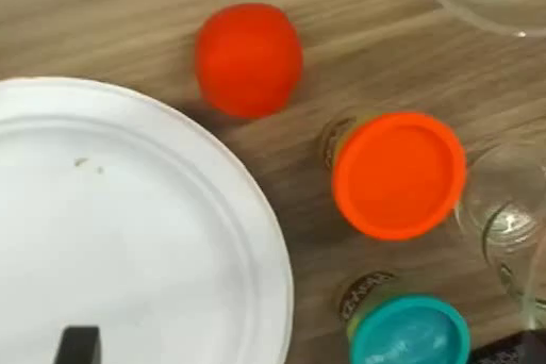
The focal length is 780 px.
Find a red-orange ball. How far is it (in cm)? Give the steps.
Position in the image: (248, 49)
Edges: (248, 3), (248, 117)
Span in the image = 117 - 3 = 114 px
True span ≈ 4.4 cm
Depth = focal length * true span / span in the image = 780 * 4.4 / 114 = 30.1 cm
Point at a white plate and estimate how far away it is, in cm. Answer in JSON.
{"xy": [45, 209], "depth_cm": 35.3}
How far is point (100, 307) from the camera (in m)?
0.37
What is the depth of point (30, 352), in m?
0.38
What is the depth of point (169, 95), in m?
0.34
